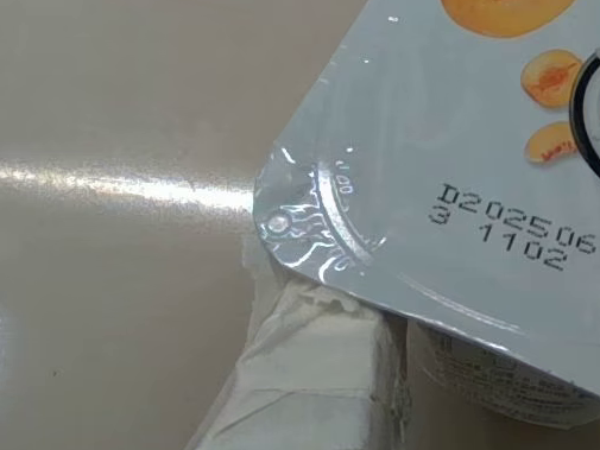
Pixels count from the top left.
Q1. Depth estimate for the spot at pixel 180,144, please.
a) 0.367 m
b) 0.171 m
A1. b

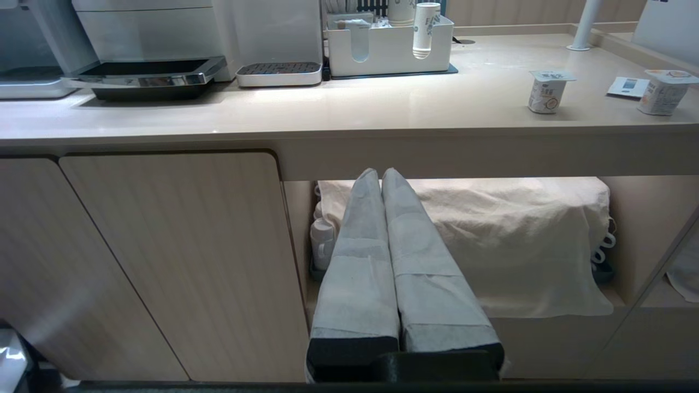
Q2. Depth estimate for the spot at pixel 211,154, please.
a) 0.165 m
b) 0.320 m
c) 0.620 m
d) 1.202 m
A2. c

